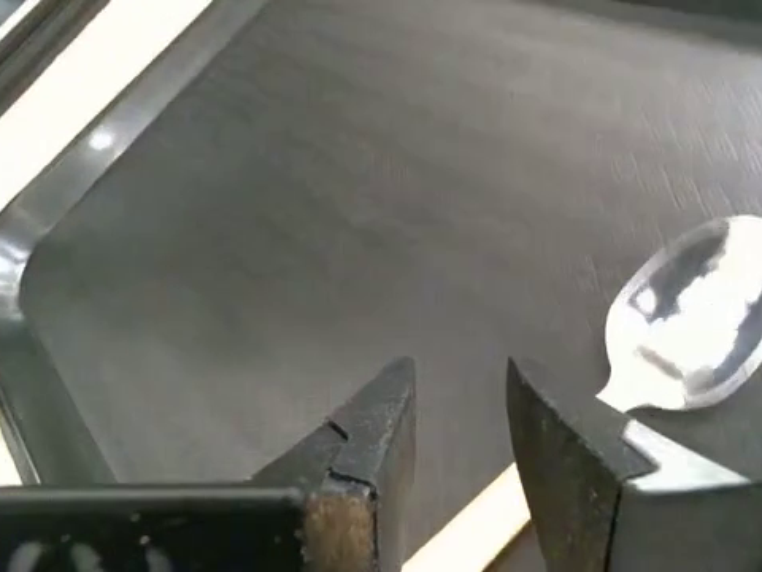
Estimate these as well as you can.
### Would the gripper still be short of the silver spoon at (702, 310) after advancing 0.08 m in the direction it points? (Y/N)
N.

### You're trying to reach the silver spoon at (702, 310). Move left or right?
Right.

